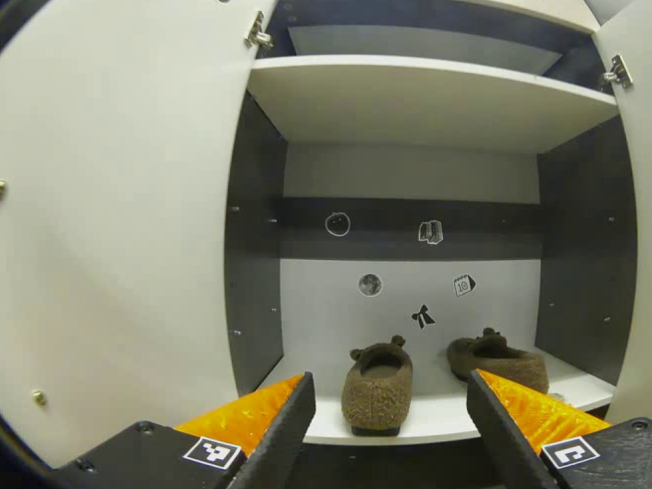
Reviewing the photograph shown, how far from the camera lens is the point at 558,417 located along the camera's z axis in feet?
0.254

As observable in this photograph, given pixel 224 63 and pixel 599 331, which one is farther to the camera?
pixel 599 331

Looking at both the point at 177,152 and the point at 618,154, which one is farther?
the point at 618,154

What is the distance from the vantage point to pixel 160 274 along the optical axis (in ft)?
0.639

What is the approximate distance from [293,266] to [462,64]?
17.40 inches

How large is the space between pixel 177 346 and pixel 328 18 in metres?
0.494

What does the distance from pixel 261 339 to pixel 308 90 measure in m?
0.379

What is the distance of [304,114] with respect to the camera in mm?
433

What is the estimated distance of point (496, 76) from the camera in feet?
0.911

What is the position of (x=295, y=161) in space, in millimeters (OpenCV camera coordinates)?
(-62, -170, 569)

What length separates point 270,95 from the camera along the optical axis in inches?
14.59

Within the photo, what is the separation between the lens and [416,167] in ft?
1.783

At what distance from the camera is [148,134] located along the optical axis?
167 millimetres

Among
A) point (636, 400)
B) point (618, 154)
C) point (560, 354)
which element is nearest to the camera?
point (636, 400)

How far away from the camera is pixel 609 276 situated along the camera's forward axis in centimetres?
30.3

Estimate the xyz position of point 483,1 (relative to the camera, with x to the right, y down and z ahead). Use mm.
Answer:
(183, -381, 271)

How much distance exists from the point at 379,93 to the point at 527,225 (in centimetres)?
39.0
